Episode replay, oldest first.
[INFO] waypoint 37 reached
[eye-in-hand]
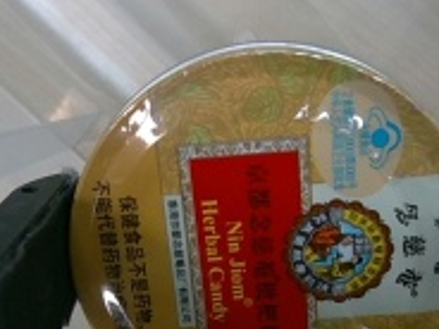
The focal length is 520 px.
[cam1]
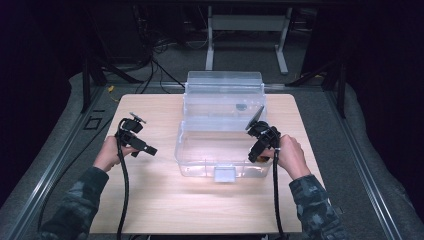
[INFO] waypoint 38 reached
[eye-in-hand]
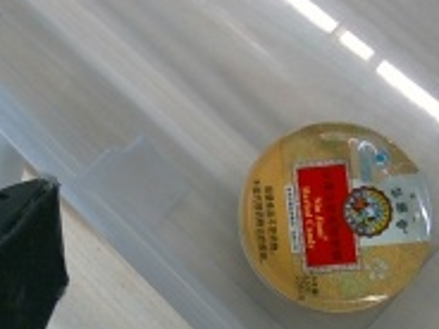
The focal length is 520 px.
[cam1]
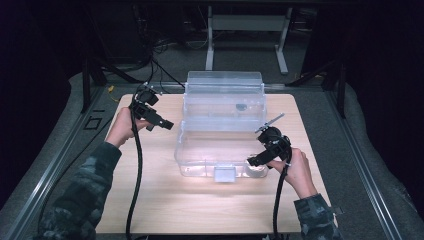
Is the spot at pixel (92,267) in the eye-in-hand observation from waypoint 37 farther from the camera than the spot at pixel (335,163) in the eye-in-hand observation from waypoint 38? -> No
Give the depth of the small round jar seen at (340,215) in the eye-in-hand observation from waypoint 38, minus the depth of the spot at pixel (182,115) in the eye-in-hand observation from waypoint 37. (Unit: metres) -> 0.108
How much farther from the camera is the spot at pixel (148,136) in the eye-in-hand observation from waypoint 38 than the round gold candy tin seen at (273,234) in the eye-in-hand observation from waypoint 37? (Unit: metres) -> 0.149
